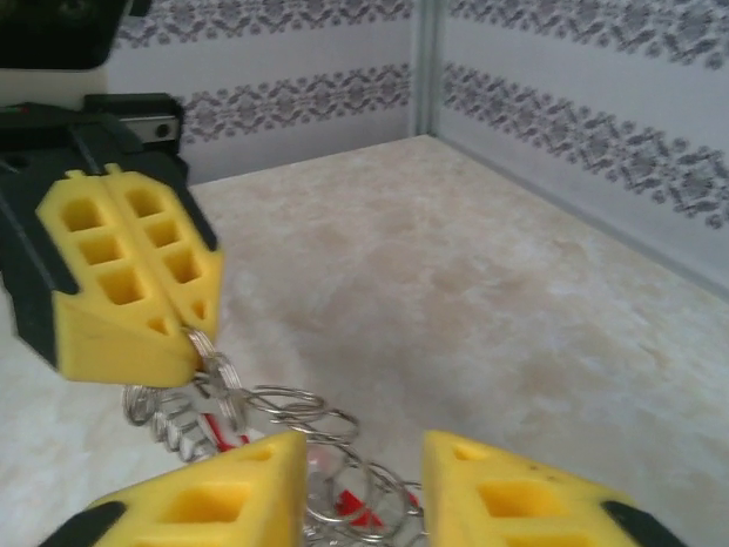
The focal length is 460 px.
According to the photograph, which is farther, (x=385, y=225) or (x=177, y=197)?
(x=385, y=225)

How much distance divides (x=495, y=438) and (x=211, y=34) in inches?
23.70

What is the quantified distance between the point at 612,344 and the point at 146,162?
0.366m

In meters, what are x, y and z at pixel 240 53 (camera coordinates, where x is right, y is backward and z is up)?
(-0.173, -0.641, 0.306)

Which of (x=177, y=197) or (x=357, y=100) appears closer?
(x=177, y=197)

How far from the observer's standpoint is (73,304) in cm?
11.4

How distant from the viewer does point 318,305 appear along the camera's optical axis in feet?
1.389

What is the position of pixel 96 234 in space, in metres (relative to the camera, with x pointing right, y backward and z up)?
(-0.074, -0.127, 0.011)

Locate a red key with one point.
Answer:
(365, 510)

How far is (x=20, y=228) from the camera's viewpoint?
116 mm

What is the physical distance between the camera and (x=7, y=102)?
0.146m

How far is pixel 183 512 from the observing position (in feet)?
0.223

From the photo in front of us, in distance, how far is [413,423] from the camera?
1.049 feet

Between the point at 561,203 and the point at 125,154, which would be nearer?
the point at 125,154

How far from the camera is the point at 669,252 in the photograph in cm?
49.1

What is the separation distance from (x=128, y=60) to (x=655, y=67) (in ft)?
1.994

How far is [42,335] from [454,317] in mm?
326

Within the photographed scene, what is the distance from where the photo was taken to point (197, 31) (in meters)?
0.604

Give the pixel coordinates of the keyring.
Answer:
[295,410]
